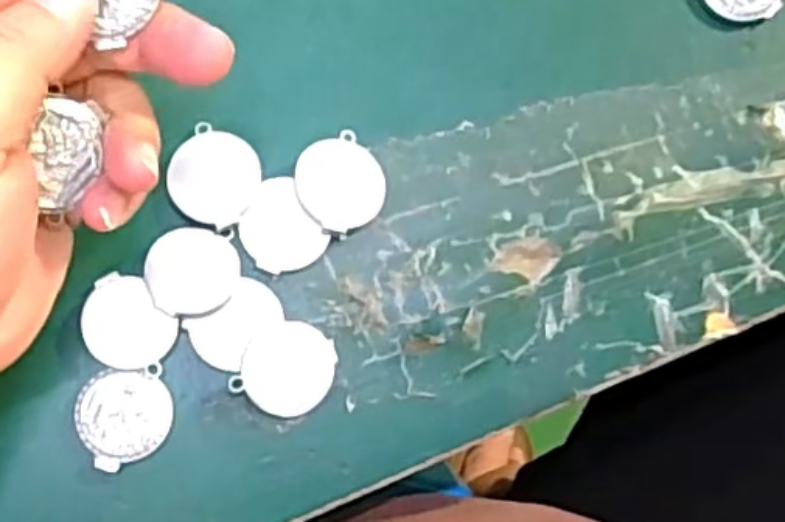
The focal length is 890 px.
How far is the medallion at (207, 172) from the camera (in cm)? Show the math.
Endpoints: (242, 138), (183, 216)
Actual size ≈ 3.1 cm
Apparent size = √((242 - 183)² + (216 - 138)²) = 98 px
Depth = focal length × actual size / apparent size = 890 × 3.1 / 98 = 28.2 cm
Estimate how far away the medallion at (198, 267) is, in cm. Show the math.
Endpoints: (143, 272), (241, 272)
Actual size ≈ 3.1 cm
Apparent size = 241 - 143 = 98 px
Depth = focal length × actual size / apparent size = 890 × 3.1 / 98 = 28.2 cm
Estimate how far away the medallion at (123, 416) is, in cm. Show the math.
Endpoints: (72, 416), (175, 416)
Actual size ≈ 3.2 cm
Apparent size = 175 - 72 = 103 px
Depth = focal length × actual size / apparent size = 890 × 3.2 / 103 = 27.7 cm
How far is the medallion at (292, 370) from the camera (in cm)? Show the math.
Endpoints: (238, 370), (337, 370)
Actual size ≈ 3.1 cm
Apparent size = 337 - 238 = 99 px
Depth = focal length × actual size / apparent size = 890 × 3.1 / 99 = 27.9 cm
